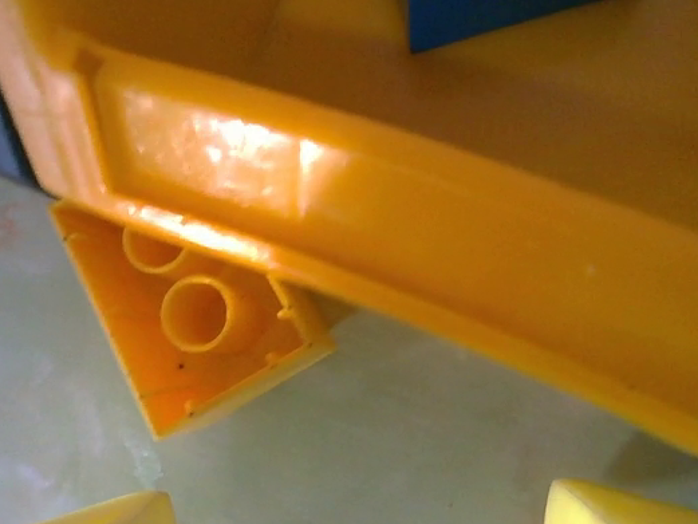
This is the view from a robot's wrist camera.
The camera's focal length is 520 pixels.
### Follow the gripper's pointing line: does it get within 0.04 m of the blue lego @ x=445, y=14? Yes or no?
No

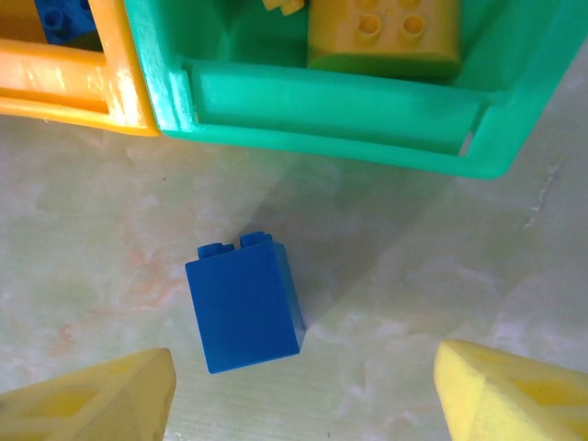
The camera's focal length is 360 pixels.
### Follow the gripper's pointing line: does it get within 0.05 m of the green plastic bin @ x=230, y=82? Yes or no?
No

